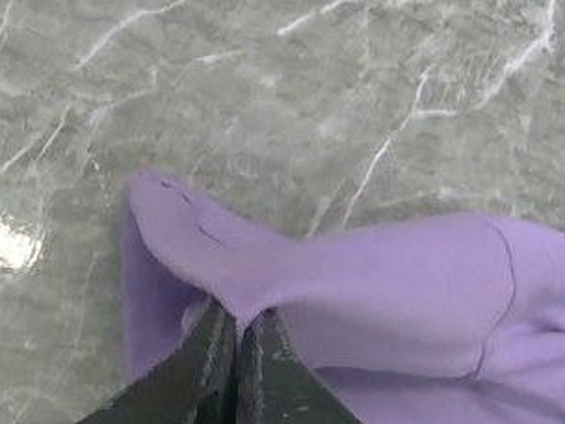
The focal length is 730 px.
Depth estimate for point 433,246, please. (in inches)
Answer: Depth: 12.0 in.
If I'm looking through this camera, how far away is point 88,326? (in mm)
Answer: Its depth is about 303 mm.
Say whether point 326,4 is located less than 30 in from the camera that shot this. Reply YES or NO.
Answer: YES.
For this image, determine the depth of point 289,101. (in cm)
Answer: Looks like 36.0 cm.
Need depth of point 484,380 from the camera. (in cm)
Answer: I'd estimate 33.8 cm.
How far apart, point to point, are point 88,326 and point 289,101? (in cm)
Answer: They're about 14.4 cm apart.
